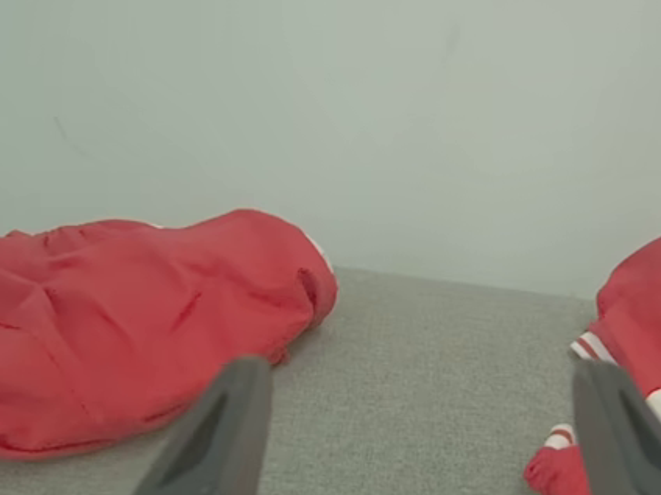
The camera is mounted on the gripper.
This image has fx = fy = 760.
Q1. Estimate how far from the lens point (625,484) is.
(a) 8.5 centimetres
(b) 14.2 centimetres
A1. (a) 8.5 centimetres

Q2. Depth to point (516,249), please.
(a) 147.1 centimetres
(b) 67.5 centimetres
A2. (b) 67.5 centimetres

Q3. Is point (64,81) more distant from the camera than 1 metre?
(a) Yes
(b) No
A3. (b) No

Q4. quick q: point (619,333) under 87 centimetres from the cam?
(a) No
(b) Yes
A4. (b) Yes

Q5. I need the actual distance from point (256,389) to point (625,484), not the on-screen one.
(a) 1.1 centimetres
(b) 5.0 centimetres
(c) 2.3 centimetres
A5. (b) 5.0 centimetres

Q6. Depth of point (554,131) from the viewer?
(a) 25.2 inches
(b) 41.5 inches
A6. (a) 25.2 inches

